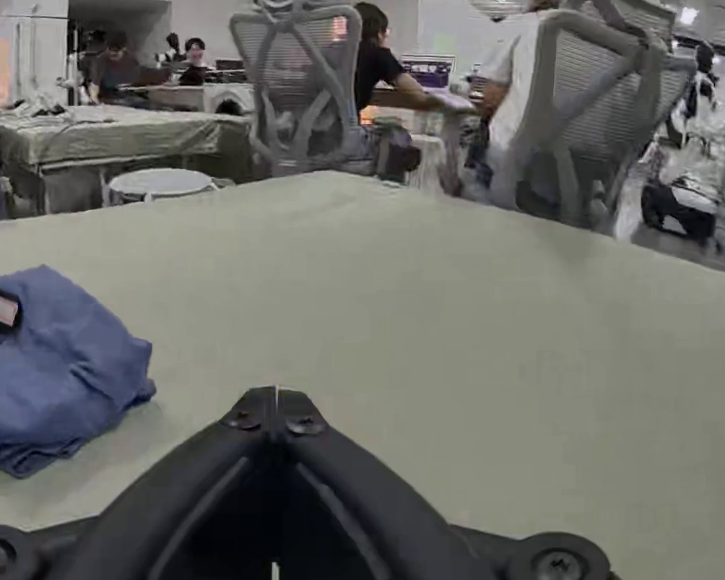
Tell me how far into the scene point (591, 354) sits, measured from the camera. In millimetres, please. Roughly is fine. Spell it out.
Four hundred sixteen millimetres
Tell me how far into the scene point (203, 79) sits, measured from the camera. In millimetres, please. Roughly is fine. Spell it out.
Two thousand five hundred fifty-nine millimetres
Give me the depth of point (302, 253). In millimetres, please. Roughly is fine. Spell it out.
Five hundred ninety-one millimetres
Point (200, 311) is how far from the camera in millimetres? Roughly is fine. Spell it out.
Four hundred twelve millimetres
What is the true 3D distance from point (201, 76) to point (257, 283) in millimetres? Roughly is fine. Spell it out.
Two thousand seven hundred sixty-three millimetres
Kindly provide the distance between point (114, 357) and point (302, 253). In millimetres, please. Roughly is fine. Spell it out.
Three hundred sixty-six millimetres
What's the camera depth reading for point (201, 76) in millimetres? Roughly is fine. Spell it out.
Two thousand five hundred forty-three millimetres
